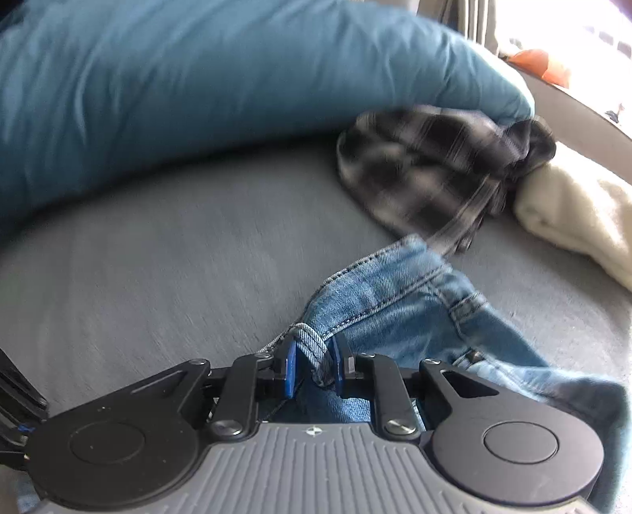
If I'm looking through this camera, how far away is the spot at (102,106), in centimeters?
I'd estimate 19.6 cm.
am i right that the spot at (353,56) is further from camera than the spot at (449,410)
Yep.
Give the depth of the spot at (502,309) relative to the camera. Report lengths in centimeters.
Its depth is about 19.3 cm.
